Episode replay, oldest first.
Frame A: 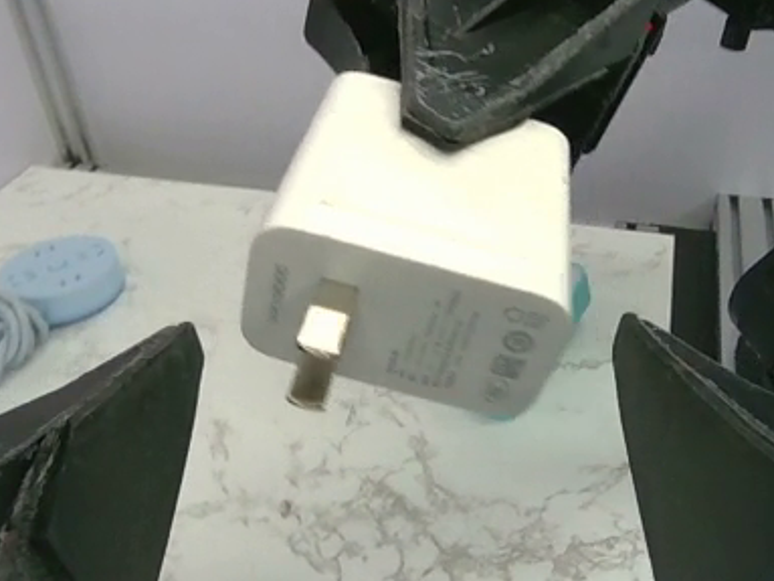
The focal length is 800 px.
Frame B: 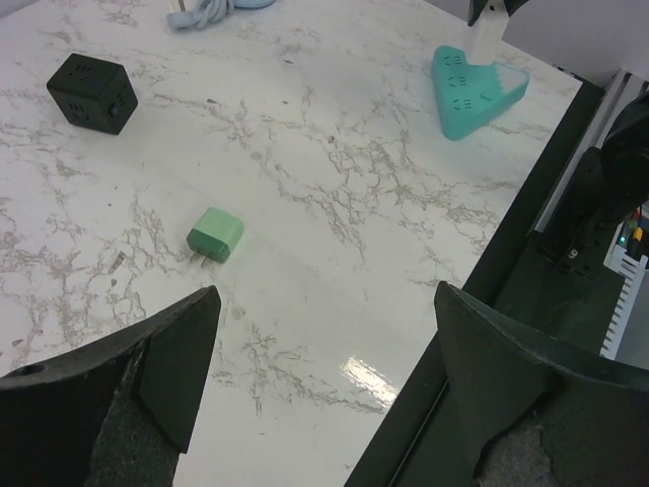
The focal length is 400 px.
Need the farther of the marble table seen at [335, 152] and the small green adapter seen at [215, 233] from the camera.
marble table
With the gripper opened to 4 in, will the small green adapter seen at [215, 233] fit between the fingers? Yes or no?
yes
